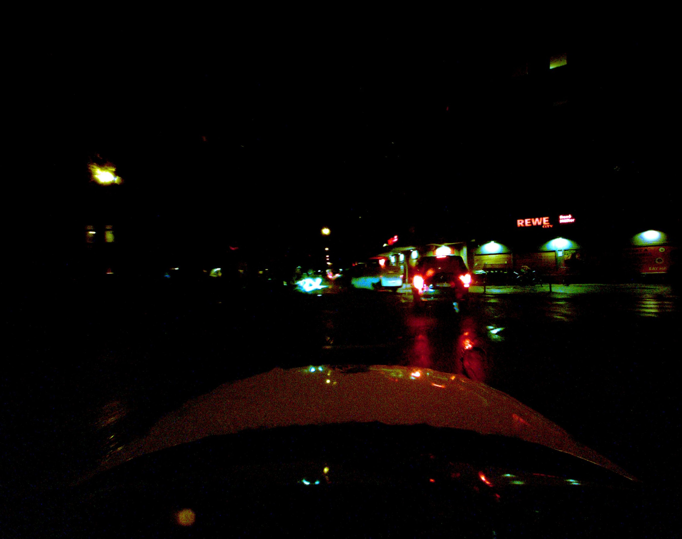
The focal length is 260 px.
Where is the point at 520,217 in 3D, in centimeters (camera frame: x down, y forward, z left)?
(-374, 1925, -1317)

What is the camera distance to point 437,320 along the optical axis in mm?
8714

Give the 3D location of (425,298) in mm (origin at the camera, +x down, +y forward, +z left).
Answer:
(1042, 8899, -2785)

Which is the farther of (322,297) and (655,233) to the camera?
(655,233)

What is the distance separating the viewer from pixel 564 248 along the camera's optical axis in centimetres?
1813

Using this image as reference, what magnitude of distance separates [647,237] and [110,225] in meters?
44.9

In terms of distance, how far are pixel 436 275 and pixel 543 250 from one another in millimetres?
14906

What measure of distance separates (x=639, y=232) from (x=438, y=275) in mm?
17982

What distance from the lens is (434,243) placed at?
70.7ft

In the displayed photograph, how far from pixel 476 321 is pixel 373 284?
10.6m

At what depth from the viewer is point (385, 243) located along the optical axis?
98.2ft

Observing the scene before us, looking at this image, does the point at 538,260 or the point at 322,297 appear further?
the point at 538,260

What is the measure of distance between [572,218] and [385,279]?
559 inches

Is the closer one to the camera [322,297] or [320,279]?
[322,297]

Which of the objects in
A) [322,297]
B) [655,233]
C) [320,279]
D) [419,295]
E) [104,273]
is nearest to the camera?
[419,295]

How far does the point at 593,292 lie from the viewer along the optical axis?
42.1 feet

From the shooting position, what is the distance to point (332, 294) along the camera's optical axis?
594 inches

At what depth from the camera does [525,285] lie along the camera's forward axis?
17.6m

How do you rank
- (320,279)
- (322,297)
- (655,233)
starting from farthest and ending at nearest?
(320,279), (655,233), (322,297)

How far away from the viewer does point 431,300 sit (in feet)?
29.2

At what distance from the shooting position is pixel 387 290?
17256 mm

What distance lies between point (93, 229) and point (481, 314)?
35400mm

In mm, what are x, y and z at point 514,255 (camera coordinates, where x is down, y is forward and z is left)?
(-936, 19219, -12718)
